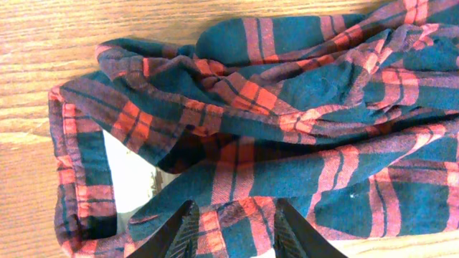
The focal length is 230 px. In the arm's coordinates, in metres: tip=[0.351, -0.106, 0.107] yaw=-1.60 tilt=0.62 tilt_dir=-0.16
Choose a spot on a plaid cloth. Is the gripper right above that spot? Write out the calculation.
Plaid cloth: pixel (298, 110)
Where the gripper would land: (220, 193)
Offset right in the picture ~ 0.060 m
Offset up in the picture ~ 0.062 m
Picture right, in the arm's axes = (cos(yaw), sin(yaw)) = (cos(-1.60), sin(-1.60)) = (-0.029, -1.000)
Picture up, in the arm's axes = (-sin(yaw), cos(yaw)) = (1.000, -0.029)
Move = offset right * picture right + offset up * picture up = 0.060 * (-0.029, -1.000) + 0.062 * (1.000, -0.029) = (0.060, -0.062) m
New position = tip + move = (0.351, -0.106) + (0.060, -0.062) = (0.411, -0.168) m
Length of the move = sqrt(0.060**2 + (-0.062)**2) = 0.086 m
Lined up (within 0.02 m)? 0.086 >= 0.02, so no
